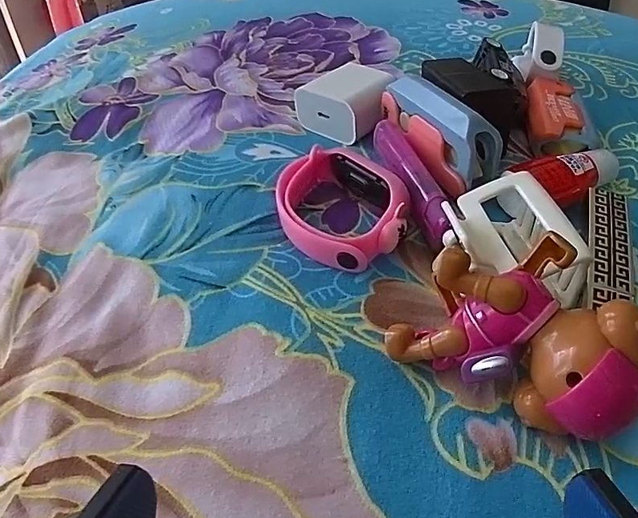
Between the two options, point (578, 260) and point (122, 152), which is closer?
point (578, 260)

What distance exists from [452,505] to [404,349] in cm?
5.2

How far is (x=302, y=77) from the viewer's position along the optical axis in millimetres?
315

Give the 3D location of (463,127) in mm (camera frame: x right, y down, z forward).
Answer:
(59, -56, 194)

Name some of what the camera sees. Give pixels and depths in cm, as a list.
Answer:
- pink watch [340,210]: 21.6 cm
- black box [468,82]: 22.3 cm
- red glue stick [564,170]: 20.3 cm
- pink toy dog [540,346]: 13.0 cm
- white charger cube [340,98]: 24.2 cm

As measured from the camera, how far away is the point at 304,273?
7.48 inches

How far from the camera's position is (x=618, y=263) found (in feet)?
0.54

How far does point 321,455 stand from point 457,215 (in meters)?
0.10

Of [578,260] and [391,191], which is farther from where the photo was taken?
[391,191]

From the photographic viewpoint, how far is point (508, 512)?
0.12m

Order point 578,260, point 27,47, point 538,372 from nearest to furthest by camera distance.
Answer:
point 538,372 → point 578,260 → point 27,47

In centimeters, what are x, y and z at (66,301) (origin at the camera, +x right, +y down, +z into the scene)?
(-11.3, 1.6, 19.8)

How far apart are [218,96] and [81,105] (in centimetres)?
10.5

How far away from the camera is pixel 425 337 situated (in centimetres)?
15.3

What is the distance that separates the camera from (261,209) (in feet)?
0.73

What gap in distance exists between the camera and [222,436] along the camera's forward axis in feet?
0.48

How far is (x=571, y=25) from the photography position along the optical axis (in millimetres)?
358

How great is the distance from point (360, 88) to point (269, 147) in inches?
2.25
